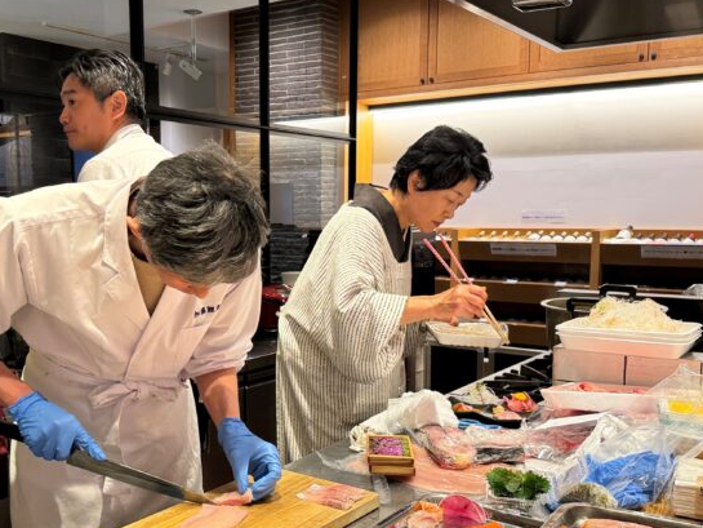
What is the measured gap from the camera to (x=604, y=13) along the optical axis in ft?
9.64

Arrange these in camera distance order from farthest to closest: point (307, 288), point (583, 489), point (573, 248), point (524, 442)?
1. point (573, 248)
2. point (307, 288)
3. point (524, 442)
4. point (583, 489)

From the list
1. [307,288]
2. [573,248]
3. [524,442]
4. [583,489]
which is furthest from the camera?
[573,248]

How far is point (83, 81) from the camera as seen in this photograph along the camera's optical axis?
8.59ft

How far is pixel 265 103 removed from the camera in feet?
16.0

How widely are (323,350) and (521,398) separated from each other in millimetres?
575

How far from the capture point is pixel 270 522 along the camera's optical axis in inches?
52.4

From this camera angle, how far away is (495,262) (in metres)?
5.24

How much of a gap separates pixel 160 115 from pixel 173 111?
113mm

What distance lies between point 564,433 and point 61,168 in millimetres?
2686

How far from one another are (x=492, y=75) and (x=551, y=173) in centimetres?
76

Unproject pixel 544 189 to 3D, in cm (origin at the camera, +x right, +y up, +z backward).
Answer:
(127, 49, -536)

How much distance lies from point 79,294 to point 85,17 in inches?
108

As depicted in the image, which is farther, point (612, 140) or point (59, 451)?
point (612, 140)

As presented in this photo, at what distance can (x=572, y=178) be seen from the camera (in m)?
5.27

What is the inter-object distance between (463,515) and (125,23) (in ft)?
11.0

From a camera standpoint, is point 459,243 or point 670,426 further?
point 459,243

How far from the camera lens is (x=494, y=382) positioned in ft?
7.88

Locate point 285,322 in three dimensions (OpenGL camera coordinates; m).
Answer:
(-0.21, -0.18, -2.45)

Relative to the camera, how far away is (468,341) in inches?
102

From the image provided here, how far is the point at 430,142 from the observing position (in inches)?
94.3

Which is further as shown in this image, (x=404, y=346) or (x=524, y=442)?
(x=404, y=346)

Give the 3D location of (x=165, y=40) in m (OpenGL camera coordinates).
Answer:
(-1.08, 1.30, -4.57)
